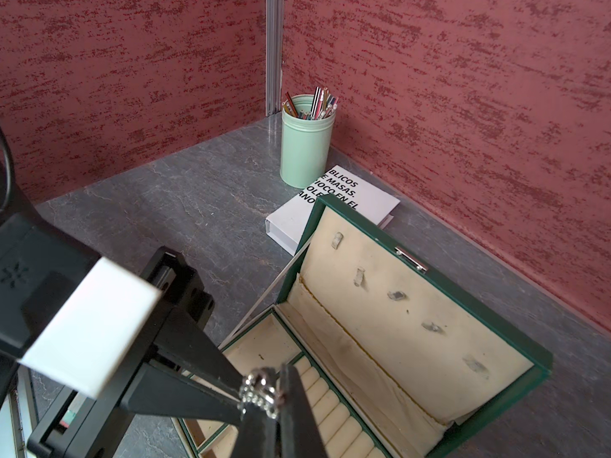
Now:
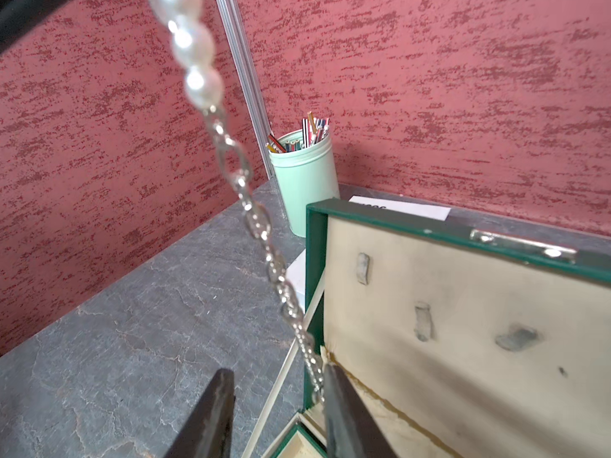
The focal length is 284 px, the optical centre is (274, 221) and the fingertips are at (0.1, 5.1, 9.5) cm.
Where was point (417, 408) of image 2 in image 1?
[341, 315]
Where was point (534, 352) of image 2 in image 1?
[400, 302]
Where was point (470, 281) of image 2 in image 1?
[386, 266]
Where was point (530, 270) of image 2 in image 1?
[411, 270]
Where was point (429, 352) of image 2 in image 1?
[357, 291]
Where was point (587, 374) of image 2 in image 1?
[415, 314]
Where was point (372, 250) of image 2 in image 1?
[345, 233]
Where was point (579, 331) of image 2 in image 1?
[419, 298]
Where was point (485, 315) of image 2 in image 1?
[387, 282]
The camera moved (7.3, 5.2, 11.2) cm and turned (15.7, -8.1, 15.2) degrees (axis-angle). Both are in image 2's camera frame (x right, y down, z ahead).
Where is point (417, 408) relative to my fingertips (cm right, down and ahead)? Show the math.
Match in image 1: (341, 315)
Lens distortion: small, but non-square pixels can throw off triangulation
Estimated depth ≈ 17.4 cm
Right of the camera ≈ 8.8 cm
Down from the camera ≈ 10.8 cm
From the fingertips = (right, down, depth) − fingertips = (8.8, 10.8, 17.4) − (0.1, 5.1, 9.5) = (8.7, 5.7, 7.9) cm
Would closing now pinch that exact spot? no
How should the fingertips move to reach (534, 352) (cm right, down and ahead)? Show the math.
Match in image 1: (400, 302)
Lens distortion: small, but non-square pixels can throw off triangulation
Estimated depth ≈ 12.9 cm
Right of the camera ≈ 11.9 cm
Down from the camera ≈ 5.6 cm
From the fingertips = (right, down, depth) − fingertips = (11.9, 5.6, 12.9) − (0.1, 5.1, 9.5) = (11.8, 0.5, 3.4) cm
Would closing now pinch that exact spot? no
